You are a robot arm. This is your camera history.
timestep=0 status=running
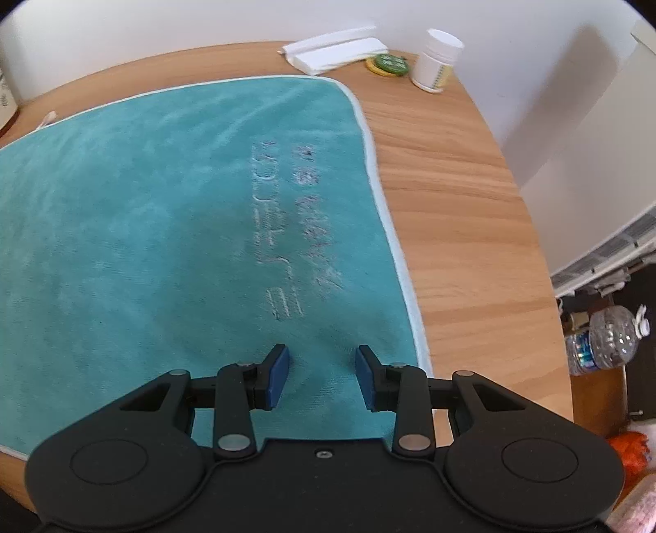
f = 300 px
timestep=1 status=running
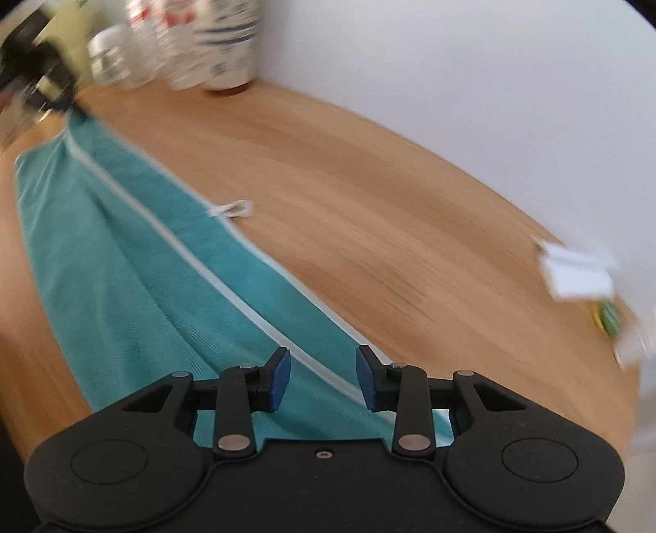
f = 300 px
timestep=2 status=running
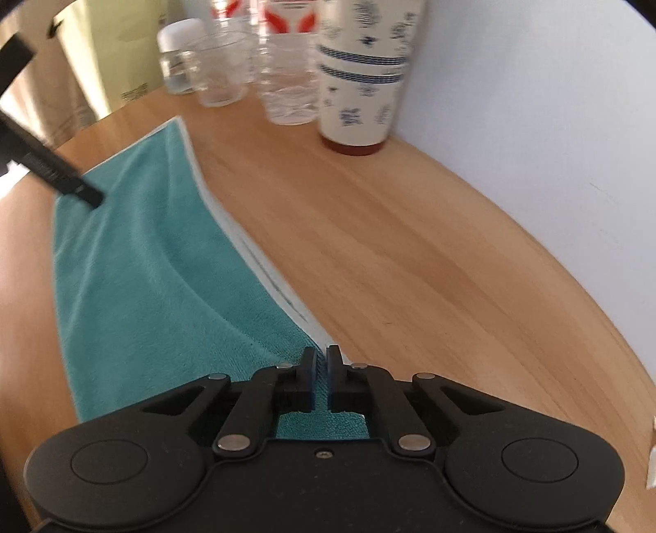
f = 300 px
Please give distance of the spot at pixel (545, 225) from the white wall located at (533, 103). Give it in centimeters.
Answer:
10.2 cm
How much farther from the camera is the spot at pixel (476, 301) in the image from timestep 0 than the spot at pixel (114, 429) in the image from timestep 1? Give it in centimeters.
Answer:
14.3 cm
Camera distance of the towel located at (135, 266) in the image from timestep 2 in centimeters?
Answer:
19.4 cm
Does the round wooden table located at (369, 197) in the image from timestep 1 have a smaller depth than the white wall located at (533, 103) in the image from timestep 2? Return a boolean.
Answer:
false
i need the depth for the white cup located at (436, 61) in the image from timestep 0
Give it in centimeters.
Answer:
23.9 cm
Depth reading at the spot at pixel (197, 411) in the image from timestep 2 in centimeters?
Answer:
6.7 cm
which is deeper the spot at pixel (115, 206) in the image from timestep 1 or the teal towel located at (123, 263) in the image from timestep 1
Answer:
the spot at pixel (115, 206) in the image from timestep 1
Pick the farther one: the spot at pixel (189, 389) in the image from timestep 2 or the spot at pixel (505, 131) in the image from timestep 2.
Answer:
the spot at pixel (505, 131) in the image from timestep 2
